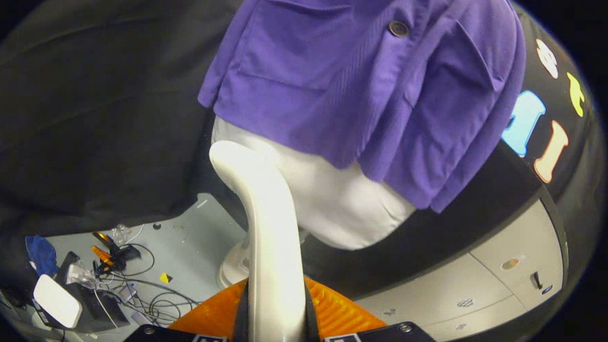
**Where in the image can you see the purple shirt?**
(358, 62)

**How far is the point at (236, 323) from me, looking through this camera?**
0.075 m

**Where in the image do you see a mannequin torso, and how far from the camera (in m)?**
(337, 205), 0.279 m

